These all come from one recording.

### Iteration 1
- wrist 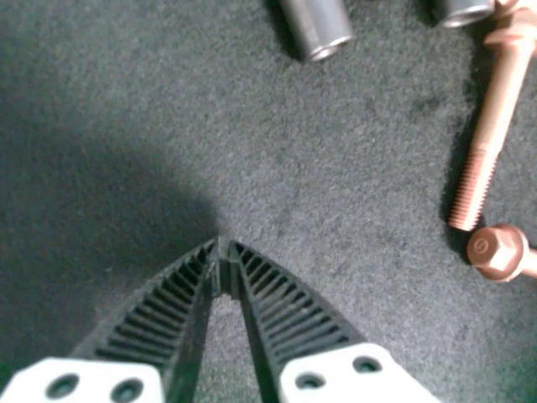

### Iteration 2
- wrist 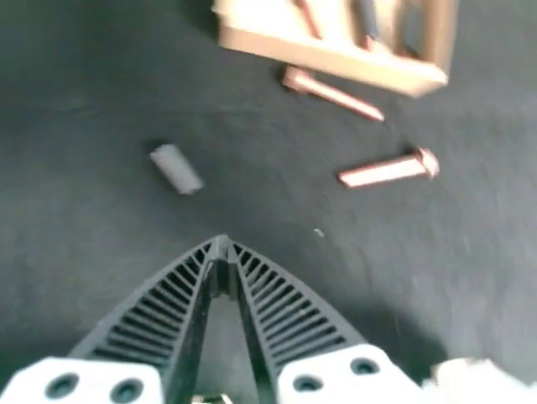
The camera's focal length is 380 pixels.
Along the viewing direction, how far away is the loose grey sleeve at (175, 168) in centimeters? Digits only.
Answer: 26.8
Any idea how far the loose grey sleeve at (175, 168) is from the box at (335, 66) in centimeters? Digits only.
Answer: 14.0
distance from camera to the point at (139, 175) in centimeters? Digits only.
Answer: 27.1
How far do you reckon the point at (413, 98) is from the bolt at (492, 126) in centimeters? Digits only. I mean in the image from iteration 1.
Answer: 2.9
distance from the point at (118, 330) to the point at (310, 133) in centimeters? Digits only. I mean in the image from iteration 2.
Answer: 22.7
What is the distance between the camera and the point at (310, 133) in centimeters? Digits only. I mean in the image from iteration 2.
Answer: 28.8
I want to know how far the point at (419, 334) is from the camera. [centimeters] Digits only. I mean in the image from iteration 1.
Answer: 14.6
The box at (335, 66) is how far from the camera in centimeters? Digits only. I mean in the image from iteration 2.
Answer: 28.5
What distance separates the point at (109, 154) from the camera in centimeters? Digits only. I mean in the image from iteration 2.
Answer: 27.0
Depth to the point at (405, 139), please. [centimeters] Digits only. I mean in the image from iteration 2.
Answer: 29.5
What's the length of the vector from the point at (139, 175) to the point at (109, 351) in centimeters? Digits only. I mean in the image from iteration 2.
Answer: 20.3
